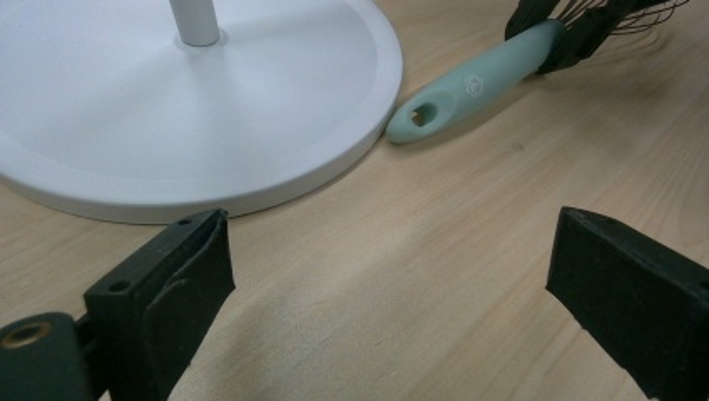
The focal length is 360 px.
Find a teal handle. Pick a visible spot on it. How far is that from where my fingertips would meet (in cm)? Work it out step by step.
Where the fingertips would meet: pixel (387, 221), depth ≈ 11.2 cm
Teal handle: pixel (464, 91), depth ≈ 16.5 cm
Forward = object depth - fingertip depth = 16.5 - 11.2 = 5.3 cm
Right of the fingertips ≈ 4.0 cm
Down from the fingertips ≈ -5.6 cm
Straight-line distance = √(forward² + right² + down²) = √(5.3² + 4.0² + (-5.6)²) = 8.7 cm
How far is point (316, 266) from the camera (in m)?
0.13
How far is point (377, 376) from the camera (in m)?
0.11
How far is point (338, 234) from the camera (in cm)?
13.9
